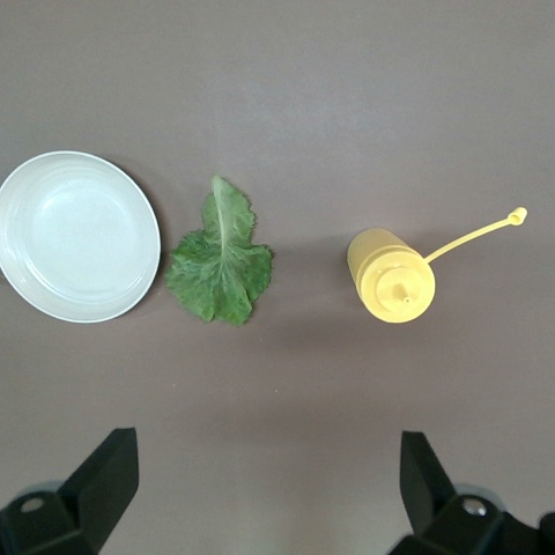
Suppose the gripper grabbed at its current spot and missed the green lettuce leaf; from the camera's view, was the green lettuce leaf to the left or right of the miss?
Left.
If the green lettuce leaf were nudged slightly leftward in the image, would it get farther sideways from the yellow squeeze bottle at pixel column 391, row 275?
Yes.
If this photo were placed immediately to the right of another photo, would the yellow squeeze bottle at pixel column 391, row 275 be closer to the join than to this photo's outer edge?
No.
